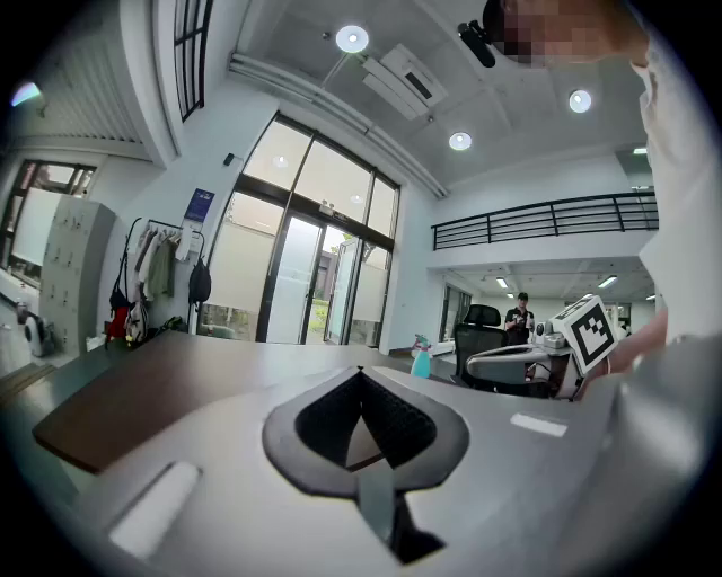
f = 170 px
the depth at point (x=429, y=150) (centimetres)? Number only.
368.1
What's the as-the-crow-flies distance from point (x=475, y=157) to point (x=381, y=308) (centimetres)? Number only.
456.4
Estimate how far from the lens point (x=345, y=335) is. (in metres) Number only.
3.227
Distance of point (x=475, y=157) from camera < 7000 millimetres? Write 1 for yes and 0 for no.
1
